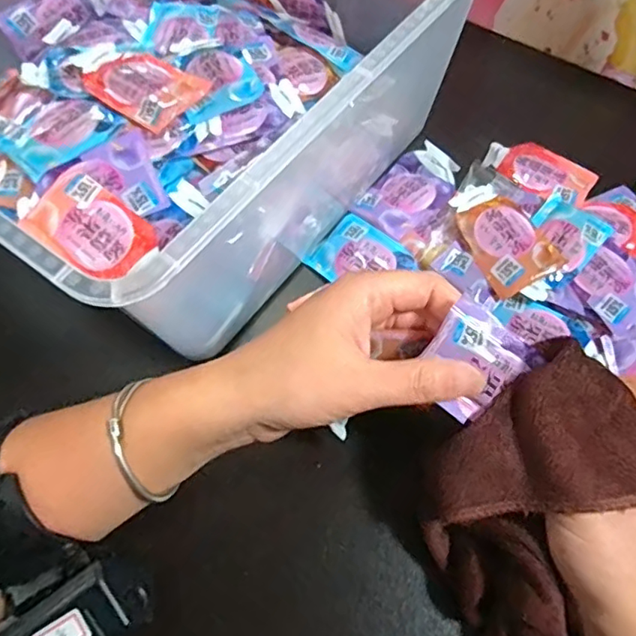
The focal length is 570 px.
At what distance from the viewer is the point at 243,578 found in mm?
306

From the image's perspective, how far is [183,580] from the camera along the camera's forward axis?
30.4 centimetres

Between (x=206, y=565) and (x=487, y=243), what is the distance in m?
0.243

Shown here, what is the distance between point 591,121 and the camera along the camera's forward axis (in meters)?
0.477

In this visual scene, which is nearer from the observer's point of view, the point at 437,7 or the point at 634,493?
the point at 634,493

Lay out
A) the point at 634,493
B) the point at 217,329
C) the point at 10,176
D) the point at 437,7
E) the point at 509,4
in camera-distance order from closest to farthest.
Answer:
the point at 634,493 → the point at 437,7 → the point at 217,329 → the point at 10,176 → the point at 509,4

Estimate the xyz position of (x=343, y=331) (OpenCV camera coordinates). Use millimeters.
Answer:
(12, 5, 248)

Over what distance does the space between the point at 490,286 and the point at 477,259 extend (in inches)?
0.74

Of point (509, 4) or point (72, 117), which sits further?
point (509, 4)

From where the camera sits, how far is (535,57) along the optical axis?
463 millimetres

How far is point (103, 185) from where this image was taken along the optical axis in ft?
1.077

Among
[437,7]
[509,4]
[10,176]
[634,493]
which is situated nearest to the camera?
[634,493]

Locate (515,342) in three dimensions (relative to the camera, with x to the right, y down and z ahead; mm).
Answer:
(91, 11, 256)

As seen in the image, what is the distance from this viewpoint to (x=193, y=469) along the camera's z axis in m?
0.275

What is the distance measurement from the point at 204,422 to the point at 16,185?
7.76 inches

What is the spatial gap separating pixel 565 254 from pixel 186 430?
9.72 inches

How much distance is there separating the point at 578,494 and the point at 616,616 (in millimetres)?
50

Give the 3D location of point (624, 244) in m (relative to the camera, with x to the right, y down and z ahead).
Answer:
(0.200, -0.048, 0.355)

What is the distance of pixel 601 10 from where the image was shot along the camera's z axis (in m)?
0.405

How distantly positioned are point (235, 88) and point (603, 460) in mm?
288

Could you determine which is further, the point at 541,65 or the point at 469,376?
the point at 541,65

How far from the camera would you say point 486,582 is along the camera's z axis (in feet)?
0.867

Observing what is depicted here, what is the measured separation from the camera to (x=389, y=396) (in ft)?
0.791
